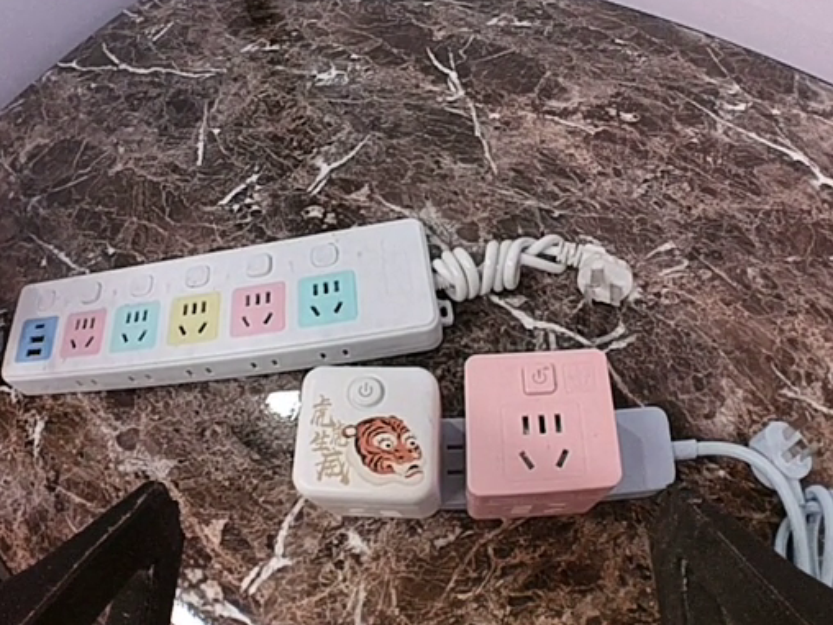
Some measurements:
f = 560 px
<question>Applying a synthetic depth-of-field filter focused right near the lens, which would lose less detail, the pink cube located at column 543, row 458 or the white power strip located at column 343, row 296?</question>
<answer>the pink cube</answer>
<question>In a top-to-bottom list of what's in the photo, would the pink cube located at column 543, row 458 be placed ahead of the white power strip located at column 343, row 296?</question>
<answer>no</answer>
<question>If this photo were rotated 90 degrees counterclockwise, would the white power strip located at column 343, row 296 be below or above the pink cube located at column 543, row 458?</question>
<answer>below</answer>
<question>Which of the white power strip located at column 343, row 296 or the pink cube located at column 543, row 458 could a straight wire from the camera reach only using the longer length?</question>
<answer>the white power strip</answer>
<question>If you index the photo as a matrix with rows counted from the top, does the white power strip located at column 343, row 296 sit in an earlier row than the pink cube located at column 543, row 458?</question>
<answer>yes</answer>
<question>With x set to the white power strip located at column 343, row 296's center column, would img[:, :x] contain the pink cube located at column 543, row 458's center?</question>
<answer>no</answer>
